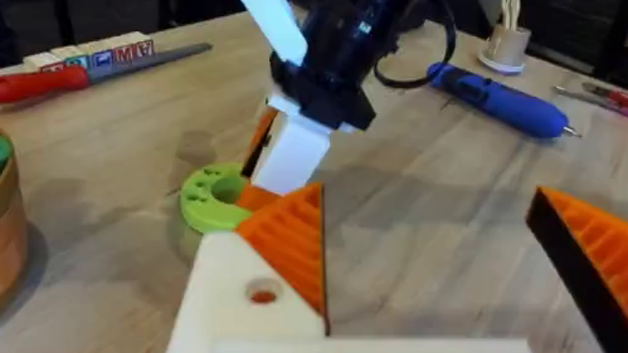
The surface at (519, 140) lies at roughly 60.2 cm from the camera.
The distance separating the surface at (224, 186) and the surface at (229, 185) is roughly 0.5 cm.
The distance from the camera to the surface at (224, 186) is 42.0 cm.
From the viewpoint of this photo, the surface at (311, 162) is 31.2 cm away.
The Euclidean distance from the surface at (519, 140) to the surface at (311, 162) measures 40.1 cm.
Measured from the camera, the surface at (564, 187) is 52.4 cm away.
The surface at (164, 322) appears at a camera distance of 31.6 cm.
